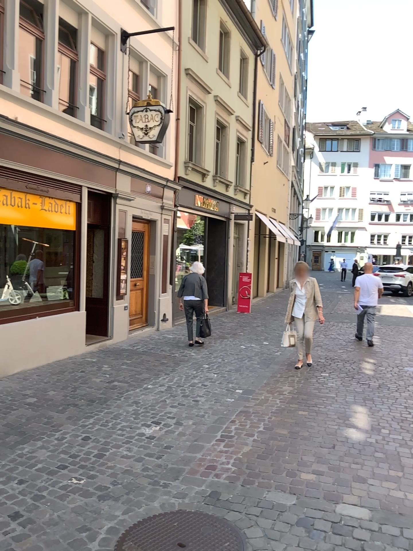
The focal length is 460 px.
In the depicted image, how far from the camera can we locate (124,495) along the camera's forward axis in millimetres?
3061

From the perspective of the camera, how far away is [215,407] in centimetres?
490

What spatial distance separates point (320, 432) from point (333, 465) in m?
0.67

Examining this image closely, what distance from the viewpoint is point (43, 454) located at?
3.60m

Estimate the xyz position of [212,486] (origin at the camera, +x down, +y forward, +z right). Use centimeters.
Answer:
(148, 321, 4)

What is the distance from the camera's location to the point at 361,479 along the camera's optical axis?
10.9 ft

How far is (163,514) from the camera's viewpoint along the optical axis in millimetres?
2855

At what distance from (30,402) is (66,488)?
1.84m

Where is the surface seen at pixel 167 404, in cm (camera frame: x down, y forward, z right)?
(140, 492, -42)

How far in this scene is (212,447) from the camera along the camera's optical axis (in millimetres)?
3855

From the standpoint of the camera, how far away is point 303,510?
2.92m

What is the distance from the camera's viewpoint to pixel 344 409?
4910 millimetres

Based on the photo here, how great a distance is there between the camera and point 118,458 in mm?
3594

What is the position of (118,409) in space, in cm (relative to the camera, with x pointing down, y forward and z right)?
(138, 470, -91)
